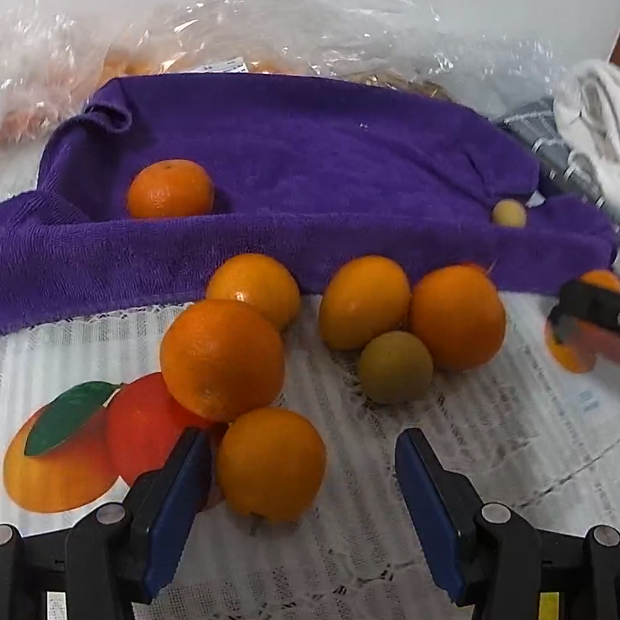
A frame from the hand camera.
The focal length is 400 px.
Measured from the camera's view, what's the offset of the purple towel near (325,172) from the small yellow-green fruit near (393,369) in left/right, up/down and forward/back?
0.017 metres left / 0.113 metres up / 0.103 metres forward
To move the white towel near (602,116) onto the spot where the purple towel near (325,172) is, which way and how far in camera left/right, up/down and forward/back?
0.311 metres left / 0.136 metres down / 0.060 metres back
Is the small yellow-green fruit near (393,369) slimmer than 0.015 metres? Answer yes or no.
No
